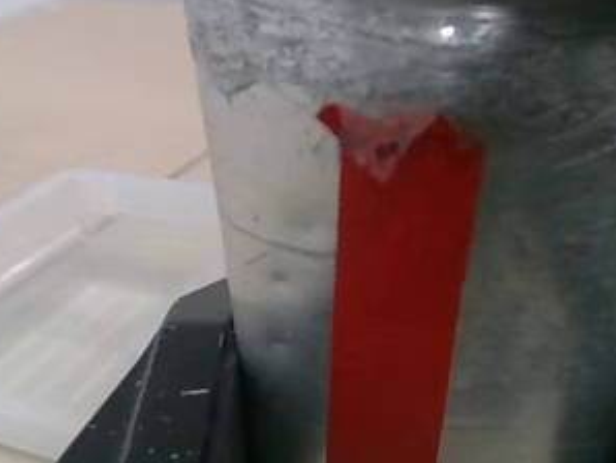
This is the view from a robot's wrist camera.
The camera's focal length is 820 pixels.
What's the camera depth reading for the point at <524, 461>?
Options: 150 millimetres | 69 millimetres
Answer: 69 millimetres
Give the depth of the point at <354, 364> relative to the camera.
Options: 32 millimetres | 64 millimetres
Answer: 64 millimetres
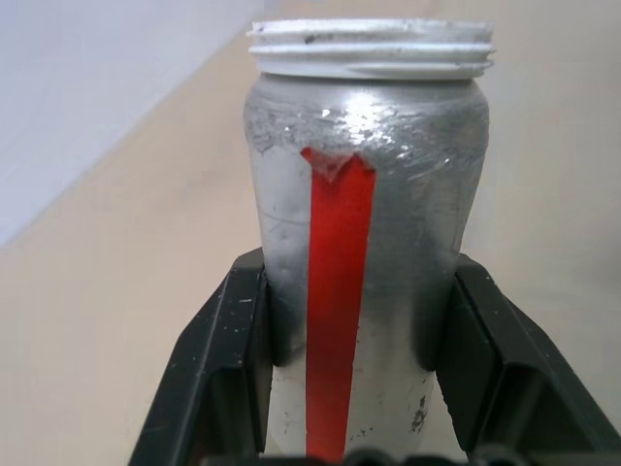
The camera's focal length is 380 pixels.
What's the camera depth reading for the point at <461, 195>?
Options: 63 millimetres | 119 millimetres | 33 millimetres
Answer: 63 millimetres
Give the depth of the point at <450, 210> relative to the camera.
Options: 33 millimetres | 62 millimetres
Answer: 62 millimetres
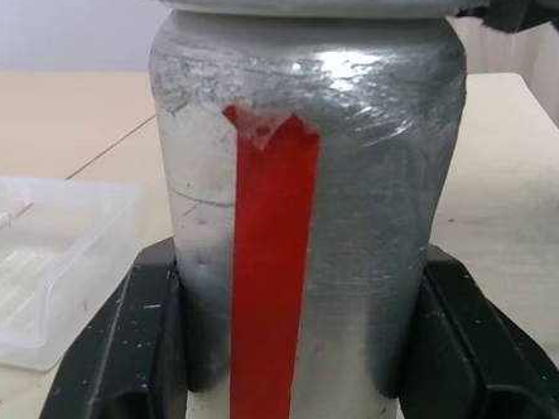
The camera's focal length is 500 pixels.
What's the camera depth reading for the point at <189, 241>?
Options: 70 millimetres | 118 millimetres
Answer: 70 millimetres
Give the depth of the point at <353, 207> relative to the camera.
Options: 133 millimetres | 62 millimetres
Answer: 62 millimetres
